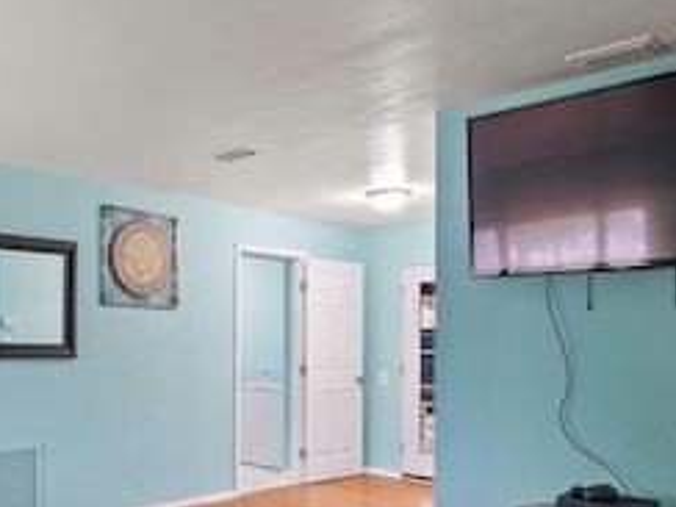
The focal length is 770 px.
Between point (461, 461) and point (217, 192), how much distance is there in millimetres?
2767

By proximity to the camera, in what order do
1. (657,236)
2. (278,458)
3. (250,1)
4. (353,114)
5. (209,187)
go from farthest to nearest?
1. (278,458)
2. (209,187)
3. (353,114)
4. (657,236)
5. (250,1)

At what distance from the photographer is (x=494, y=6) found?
2.82m

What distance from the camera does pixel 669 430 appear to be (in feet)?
10.8

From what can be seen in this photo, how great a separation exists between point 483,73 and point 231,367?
10.7 feet

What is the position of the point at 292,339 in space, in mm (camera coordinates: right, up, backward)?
(-443, -770, -6858)

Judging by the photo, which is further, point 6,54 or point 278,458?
point 278,458

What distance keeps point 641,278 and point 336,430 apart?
4041mm

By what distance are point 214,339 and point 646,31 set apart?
3.64 m

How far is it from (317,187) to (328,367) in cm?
203

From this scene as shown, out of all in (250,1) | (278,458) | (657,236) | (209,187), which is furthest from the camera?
(278,458)

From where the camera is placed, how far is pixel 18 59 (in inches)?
115

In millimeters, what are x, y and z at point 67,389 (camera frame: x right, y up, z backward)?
(-1764, -878, -4729)

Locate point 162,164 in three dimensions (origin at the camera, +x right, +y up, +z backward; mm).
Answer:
(-1104, 542, -4718)

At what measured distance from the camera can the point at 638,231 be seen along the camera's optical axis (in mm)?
3266

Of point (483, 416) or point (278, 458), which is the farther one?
point (278, 458)

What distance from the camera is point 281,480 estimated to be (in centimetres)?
655

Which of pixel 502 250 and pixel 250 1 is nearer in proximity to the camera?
pixel 250 1

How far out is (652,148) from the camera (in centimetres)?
327

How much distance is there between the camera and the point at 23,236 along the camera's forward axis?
4.55 m

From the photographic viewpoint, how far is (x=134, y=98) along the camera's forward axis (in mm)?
3470

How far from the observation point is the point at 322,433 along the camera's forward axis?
6811 mm

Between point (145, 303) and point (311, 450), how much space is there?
7.37 feet
